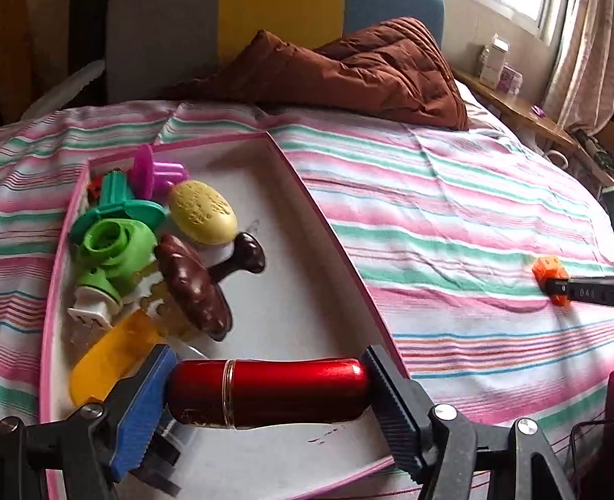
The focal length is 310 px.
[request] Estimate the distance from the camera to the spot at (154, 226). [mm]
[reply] 207 millimeters.
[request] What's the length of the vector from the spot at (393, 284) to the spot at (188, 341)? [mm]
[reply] 150 millimeters.
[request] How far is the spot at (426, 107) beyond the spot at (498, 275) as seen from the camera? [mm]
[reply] 213 millimeters.
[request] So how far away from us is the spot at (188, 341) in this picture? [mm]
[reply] 167 millimeters.
